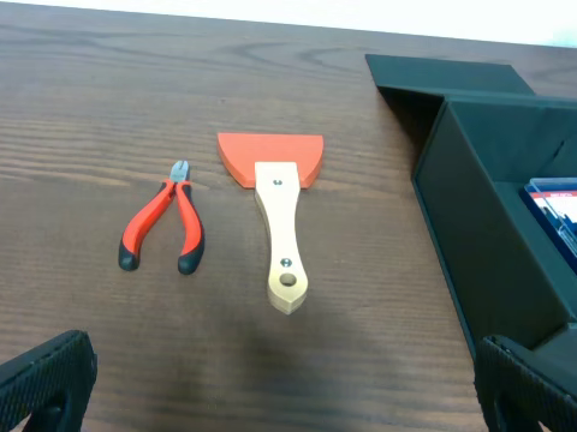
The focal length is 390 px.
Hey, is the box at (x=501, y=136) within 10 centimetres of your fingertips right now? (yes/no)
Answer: No
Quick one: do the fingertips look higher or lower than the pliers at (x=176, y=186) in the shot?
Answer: Lower
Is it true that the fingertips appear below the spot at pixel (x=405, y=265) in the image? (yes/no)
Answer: Yes
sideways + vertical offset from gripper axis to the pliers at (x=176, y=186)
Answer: 8.5 centimetres to the left, 3.9 centimetres down
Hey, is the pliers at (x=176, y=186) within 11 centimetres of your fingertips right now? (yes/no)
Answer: No
